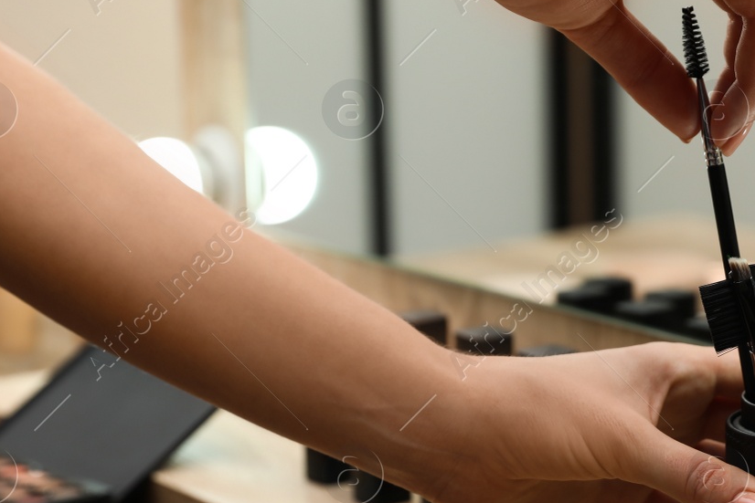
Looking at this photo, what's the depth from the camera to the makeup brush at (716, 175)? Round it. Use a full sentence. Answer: The distance between the lens and the makeup brush at (716, 175) is 0.71 m.
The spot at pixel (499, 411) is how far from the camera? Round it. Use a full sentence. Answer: The z-distance from the camera to the spot at pixel (499, 411) is 0.70 m.
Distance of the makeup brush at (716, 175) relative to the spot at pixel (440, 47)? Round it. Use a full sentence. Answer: Taking depth into account, the spot at pixel (440, 47) and the makeup brush at (716, 175) are 0.33 m apart.
